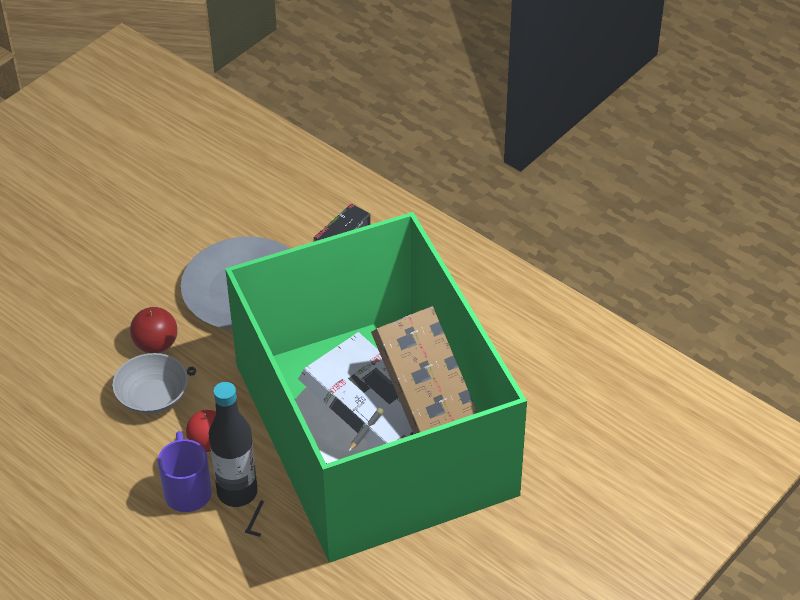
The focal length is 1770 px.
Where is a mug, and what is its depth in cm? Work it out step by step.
Pixel: (185, 474)
Endpoints: (178, 431), (190, 511)
Apparent size = √((190 − 178)² + (511 − 431)²) = 81 px
True size ≈ 11.7 cm
Depth = focal length × true size / apparent size = 1770 × 11.7 / 81 = 255.7 cm
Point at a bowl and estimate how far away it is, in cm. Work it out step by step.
Pixel: (150, 383)
Endpoints: (113, 383), (186, 383)
Apparent size = 186 − 113 = 73 px
True size ≈ 11.1 cm
Depth = focal length × true size / apparent size = 1770 × 11.1 / 73 = 269.1 cm
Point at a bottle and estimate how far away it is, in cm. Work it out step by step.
Pixel: (232, 450)
Endpoints: (210, 446), (252, 442)
Apparent size = √((252 − 210)² + (446 − 442)²) = 42 px
True size ≈ 6.0 cm
Depth = focal length × true size / apparent size = 1770 × 6.0 / 42 = 252.9 cm
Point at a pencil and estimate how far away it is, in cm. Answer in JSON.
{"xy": [366, 428], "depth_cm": 255.6}
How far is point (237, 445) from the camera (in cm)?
248.4
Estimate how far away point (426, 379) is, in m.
2.549
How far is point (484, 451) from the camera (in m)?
2.478
